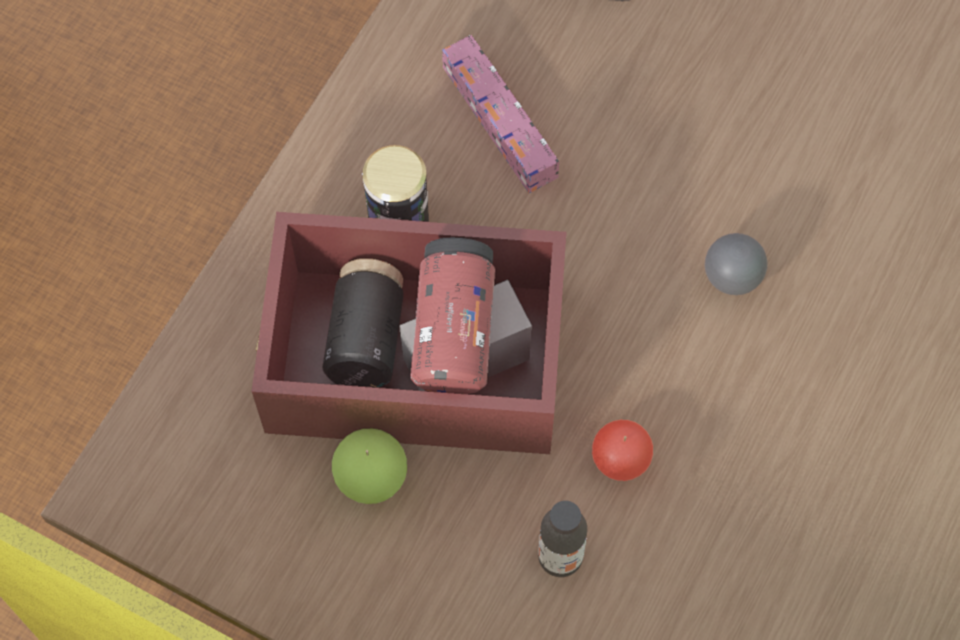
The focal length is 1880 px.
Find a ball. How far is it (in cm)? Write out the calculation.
Location: (736, 264)
Edge pixels: (705, 264), (767, 264)
Size in pixels = 767 − 705 = 62 px
Actual size ≈ 6.5 cm
Distance from the camera = focal length × actual size / size in pixels = 1880 × 6.5 / 62 = 197.1 cm
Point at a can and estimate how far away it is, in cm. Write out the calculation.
Location: (396, 185)
Edge pixels: (392, 145), (397, 219)
Size in pixels = √((397 − 392)² + (219 − 145)²) = 74 px
Actual size ≈ 7.7 cm
Distance from the camera = focal length × actual size / size in pixels = 1880 × 7.7 / 74 = 195.6 cm
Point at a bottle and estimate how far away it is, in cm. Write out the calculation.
Location: (562, 539)
Edge pixels: (540, 536), (585, 541)
Size in pixels = √((585 − 540)² + (541 − 536)²) = 45 px
Actual size ≈ 4.4 cm
Distance from the camera = focal length × actual size / size in pixels = 1880 × 4.4 / 45 = 183.8 cm
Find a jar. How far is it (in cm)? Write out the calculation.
Location: (364, 324)
Edge pixels: (355, 386), (373, 259)
Size in pixels = √((373 − 355)² + (386 − 259)²) = 128 px
Actual size ≈ 13.5 cm
Distance from the camera = focal length × actual size / size in pixels = 1880 × 13.5 / 128 = 198.3 cm
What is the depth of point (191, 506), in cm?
193.6
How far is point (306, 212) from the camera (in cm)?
207.2
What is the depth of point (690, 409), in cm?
197.7
